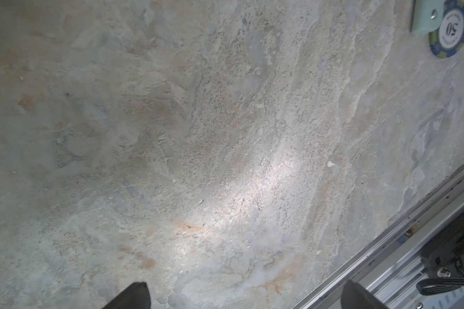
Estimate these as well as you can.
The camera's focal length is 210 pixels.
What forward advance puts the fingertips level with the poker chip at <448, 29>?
0.142 m.
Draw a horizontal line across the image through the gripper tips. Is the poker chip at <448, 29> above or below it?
Above.
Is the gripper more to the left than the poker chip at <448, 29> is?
Yep.
